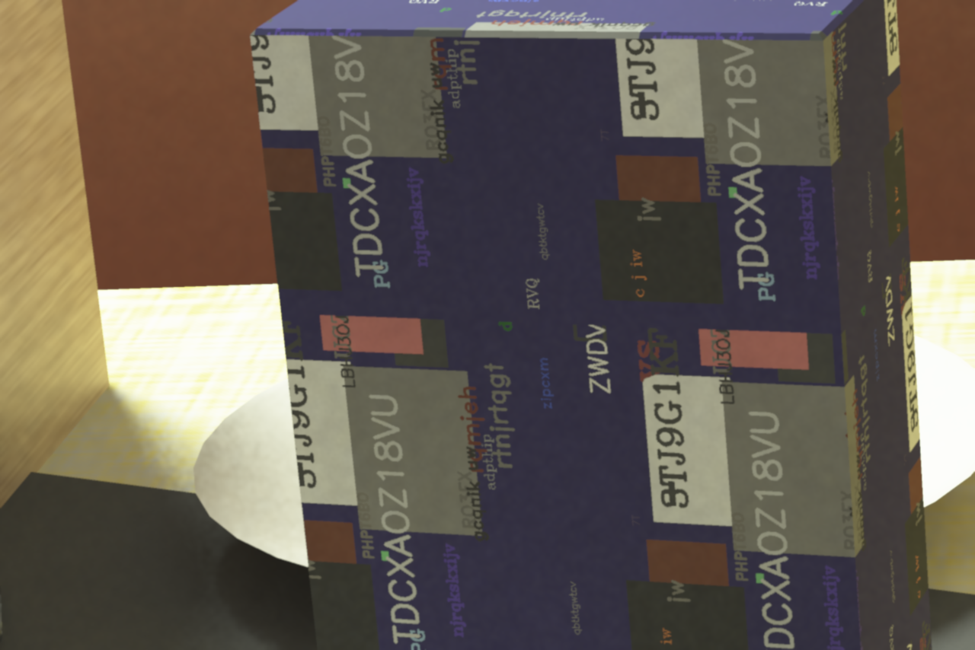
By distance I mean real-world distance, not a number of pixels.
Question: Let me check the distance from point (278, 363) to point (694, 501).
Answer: 42.0 centimeters

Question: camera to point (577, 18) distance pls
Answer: 56.5 centimeters

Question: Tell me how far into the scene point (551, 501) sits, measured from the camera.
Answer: 58.5 centimeters

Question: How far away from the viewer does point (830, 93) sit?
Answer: 55.0 centimeters

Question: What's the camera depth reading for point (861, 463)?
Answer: 57.2 centimeters

